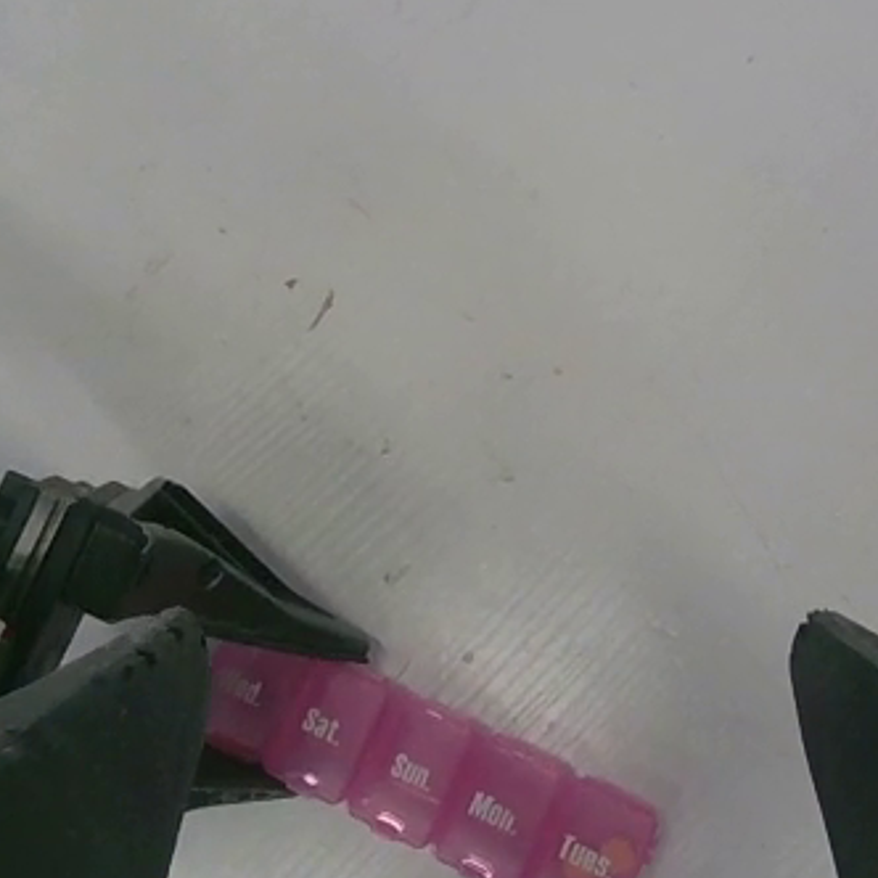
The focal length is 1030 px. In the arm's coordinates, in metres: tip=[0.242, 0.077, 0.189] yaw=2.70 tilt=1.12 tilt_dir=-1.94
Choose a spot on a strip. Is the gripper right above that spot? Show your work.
Strip: pixel (442, 789)
Where the gripper would land: (580, 702)
Error right in the image ≈ -0.039 m
Error up in the image ≈ -0.026 m
Image right, in the arm's axes = (cos(yaw), sin(yaw)) = (cos(2.70), sin(2.70)) = (-0.904, 0.427)
Image up, in the arm's axes = (-sin(yaw), cos(yaw)) = (-0.427, -0.904)
Move = error right × image right + error up × image up = -0.039 × (-0.904, 0.427) + (-0.026) × (-0.427, -0.904) = (0.046, 0.007) m
New position = tip + move = (0.242, 0.077) + (0.046, 0.007) = (0.288, 0.084) m
Distance to move = √(0.046² + 0.007²) = 0.047 m
Lined up (within 0.02 m)? 0.047 ≥ 0.02, so no
